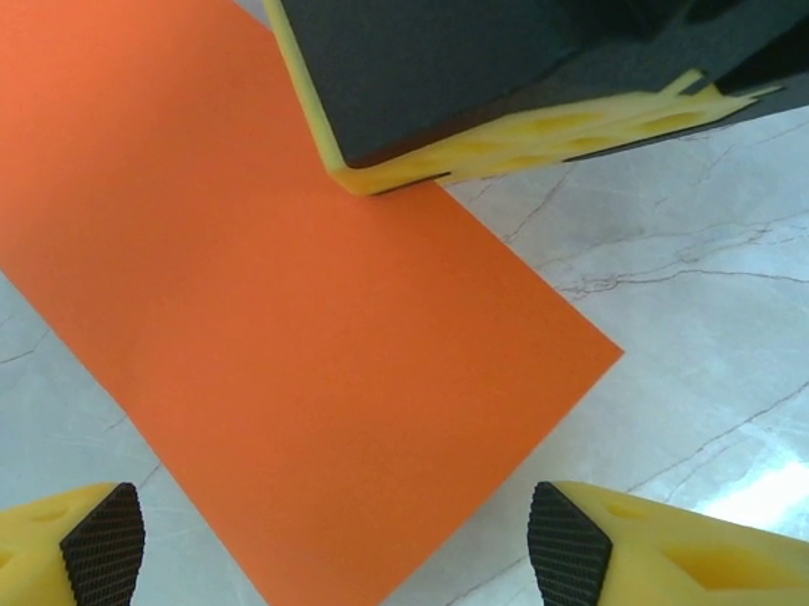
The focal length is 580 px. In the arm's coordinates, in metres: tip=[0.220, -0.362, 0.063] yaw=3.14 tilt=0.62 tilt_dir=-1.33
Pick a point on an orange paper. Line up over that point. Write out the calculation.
Orange paper: at (339, 364)
Where the gripper would land: (358, 479)
Gap right in the picture ≈ -0.003 m
Gap up in the picture ≈ 0.024 m
Picture right, in the arm's axes = (cos(yaw), sin(yaw)) = (cos(3.14), sin(3.14)) = (-1.000, 0.002)
Picture up, in the arm's axes = (-sin(yaw), cos(yaw)) = (-0.002, -1.000)
Move = gap right * picture right + gap up * picture up = -0.003 * (-1.000, 0.002) + 0.024 * (-0.002, -1.000) = (0.003, -0.024) m
Goal = tip + move = (0.220, -0.362) + (0.003, -0.024) = (0.223, -0.386) m
Distance to move = sqrt(0.003^2 + (-0.024)^2) = 0.024 m
Lined up before moving (within 0.02 m)? 0.024 >= 0.02, so no
